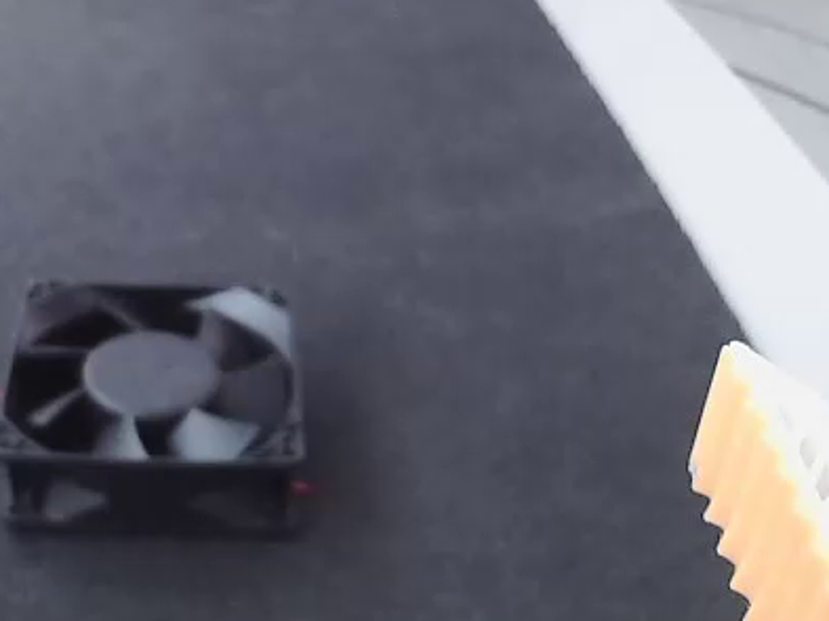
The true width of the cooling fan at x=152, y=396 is 0.092 metres.
